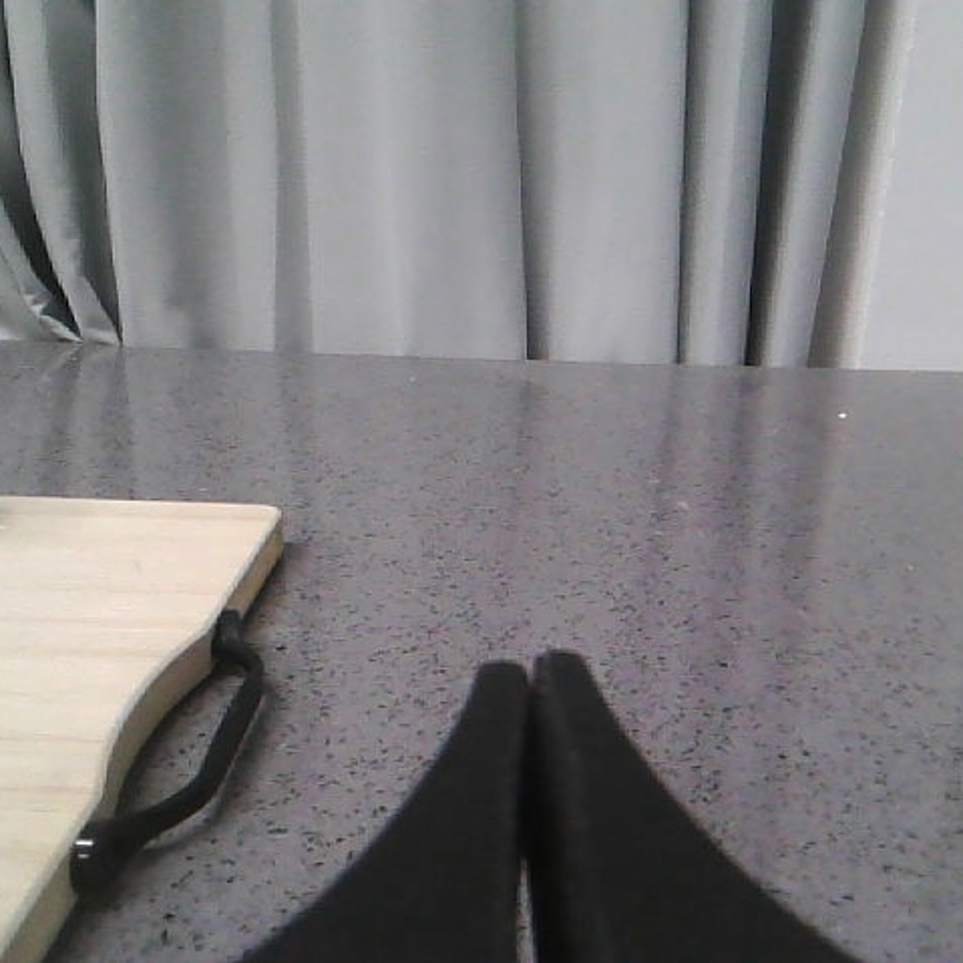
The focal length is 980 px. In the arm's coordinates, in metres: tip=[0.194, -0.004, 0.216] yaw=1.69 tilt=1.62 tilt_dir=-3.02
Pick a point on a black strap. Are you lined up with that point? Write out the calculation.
Black strap: at (240, 732)
Spot straight below the gripper: below the picture
Error right in the picture ≈ -0.083 m
Error up in the picture ≈ 0.138 m
Picture right, in the arm's axes = (cos(yaw), sin(yaw)) = (cos(1.69), sin(1.69)) = (-0.119, 0.993)
Picture up, in the arm's axes = (-sin(yaw), cos(yaw)) = (-0.993, -0.119)
Move = error right · picture right + error up · picture up = -0.083 · (-0.119, 0.993) + 0.138 · (-0.993, -0.119) = (-0.127, -0.099) m
New position = tip + move = (0.194, -0.004) + (-0.127, -0.099) = (0.067, -0.103) m
Distance to move = √((-0.127)² + (-0.099)²) = 0.161 m
Lined up (within 0.02 m)? 0.161 ≥ 0.02, so no
